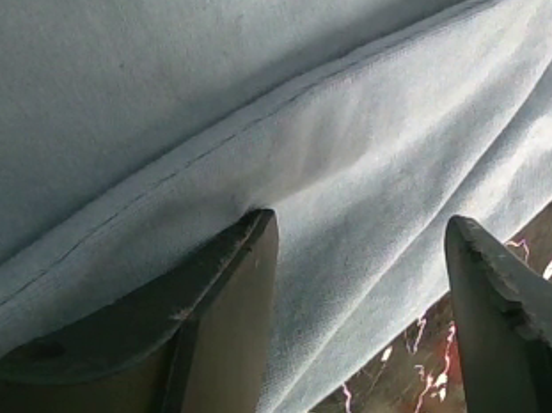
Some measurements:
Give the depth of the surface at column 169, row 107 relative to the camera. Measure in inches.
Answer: 4.9 inches
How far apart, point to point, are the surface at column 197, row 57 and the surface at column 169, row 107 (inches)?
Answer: 0.4 inches
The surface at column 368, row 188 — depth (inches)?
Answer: 6.6 inches
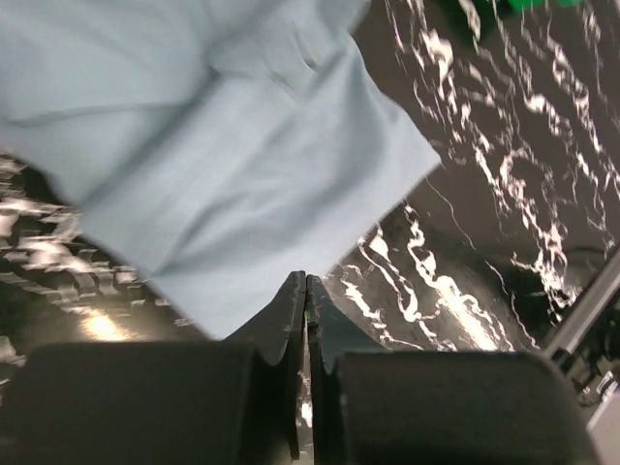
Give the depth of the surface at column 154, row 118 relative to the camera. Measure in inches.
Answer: 9.5 inches
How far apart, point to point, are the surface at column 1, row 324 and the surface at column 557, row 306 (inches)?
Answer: 21.3 inches
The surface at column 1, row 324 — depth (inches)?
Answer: 9.2 inches
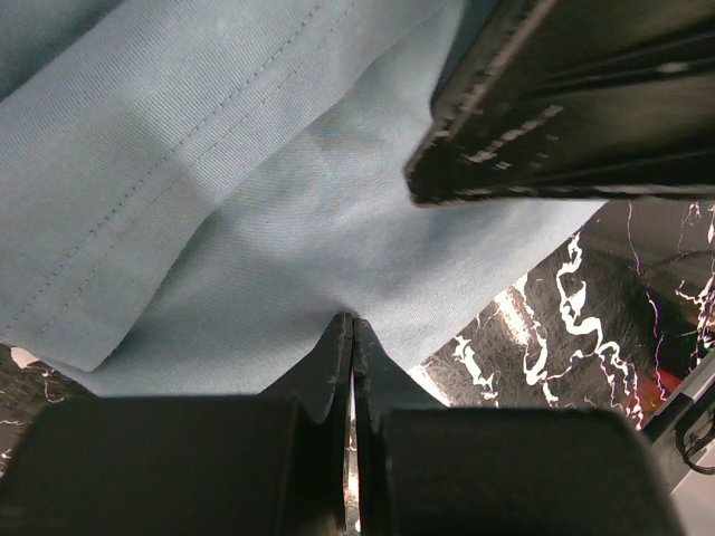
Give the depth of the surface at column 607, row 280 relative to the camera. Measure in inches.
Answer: 10.5 inches
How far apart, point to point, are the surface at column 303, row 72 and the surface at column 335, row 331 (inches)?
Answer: 2.8 inches
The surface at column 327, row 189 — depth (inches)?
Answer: 5.5 inches
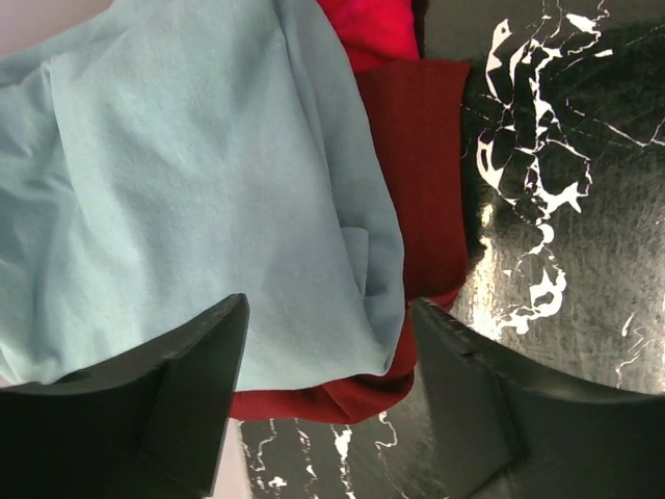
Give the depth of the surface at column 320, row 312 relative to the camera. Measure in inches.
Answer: 6.9 inches
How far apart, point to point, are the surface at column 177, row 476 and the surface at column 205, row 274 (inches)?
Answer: 4.7 inches
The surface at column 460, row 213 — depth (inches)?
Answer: 8.3 inches
